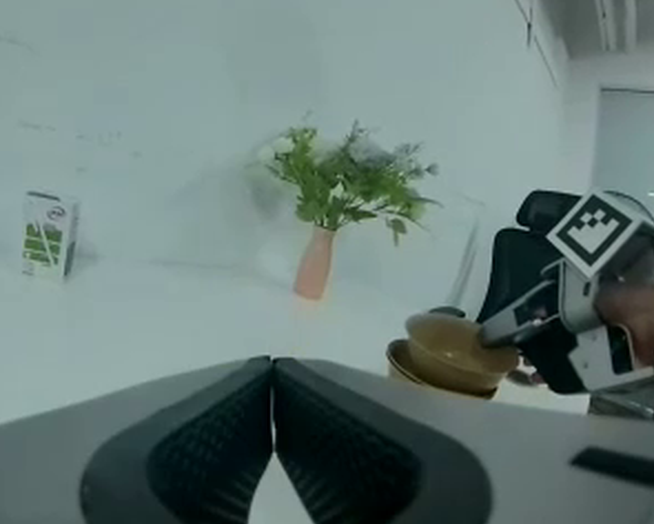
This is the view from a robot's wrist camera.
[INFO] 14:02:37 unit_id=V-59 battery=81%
Give the depth of the spot at pixel (451, 376) relative to the camera. About 12.4 inches.
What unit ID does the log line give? V-59
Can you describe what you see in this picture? A white surface holds a pink vase of leafy flowers and a small white and green box, while another gripper with a black and white marker holds a brownish bowl on the right, near a black chair.
The held bowl @ (457, 336) is how far from the camera? Maybe 14.3 inches.
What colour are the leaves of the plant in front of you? Green
Judging from the image, how far is the spot at pixel (174, 347) from the held bowl @ (457, 336)? About 11.8 inches, straight-line.
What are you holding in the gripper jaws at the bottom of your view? Nothing; the jaws are empty
